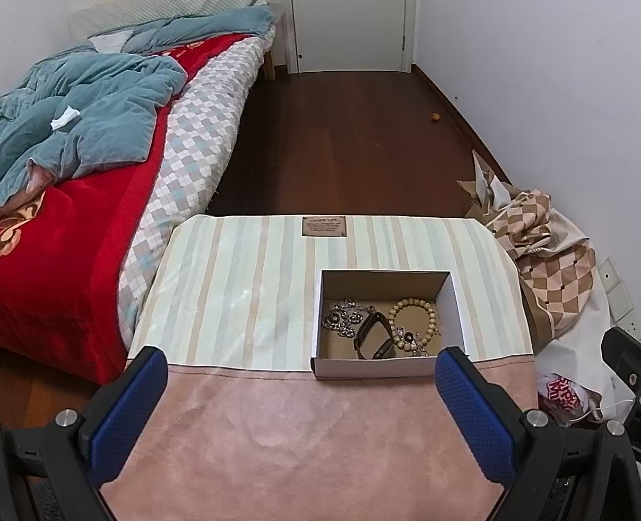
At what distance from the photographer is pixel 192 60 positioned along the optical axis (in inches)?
42.32

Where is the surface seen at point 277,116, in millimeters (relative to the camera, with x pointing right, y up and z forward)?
(-237, 819, 1711)

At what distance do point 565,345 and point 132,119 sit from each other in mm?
1236

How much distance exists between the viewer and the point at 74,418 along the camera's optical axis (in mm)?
60

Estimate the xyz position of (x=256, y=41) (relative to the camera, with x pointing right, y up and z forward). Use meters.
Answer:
(-0.297, 1.075, 1.313)

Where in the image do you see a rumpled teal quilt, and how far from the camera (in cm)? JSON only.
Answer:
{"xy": [85, 116], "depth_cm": 62.4}

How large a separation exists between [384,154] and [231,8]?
1.40 m

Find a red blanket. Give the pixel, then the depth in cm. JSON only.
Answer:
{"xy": [48, 297], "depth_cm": 42.4}

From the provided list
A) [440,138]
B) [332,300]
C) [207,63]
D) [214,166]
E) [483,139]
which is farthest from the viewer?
[440,138]

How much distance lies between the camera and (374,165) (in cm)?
140.3

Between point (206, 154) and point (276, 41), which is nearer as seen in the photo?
point (206, 154)

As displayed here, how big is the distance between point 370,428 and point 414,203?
1045mm

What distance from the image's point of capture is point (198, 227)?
0.56 meters

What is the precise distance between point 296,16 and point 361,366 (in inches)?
90.01

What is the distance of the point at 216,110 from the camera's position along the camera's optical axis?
0.83m

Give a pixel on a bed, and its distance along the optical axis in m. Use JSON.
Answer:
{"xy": [32, 265], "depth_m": 0.441}

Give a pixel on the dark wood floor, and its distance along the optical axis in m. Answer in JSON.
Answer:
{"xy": [350, 143], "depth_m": 1.512}

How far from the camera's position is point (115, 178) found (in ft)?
1.92

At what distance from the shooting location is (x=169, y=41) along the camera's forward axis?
4.528 ft

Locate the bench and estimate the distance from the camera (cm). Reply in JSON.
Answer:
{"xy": [244, 275], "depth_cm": 49.7}

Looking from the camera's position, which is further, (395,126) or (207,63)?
(395,126)

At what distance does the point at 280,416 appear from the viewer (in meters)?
0.37
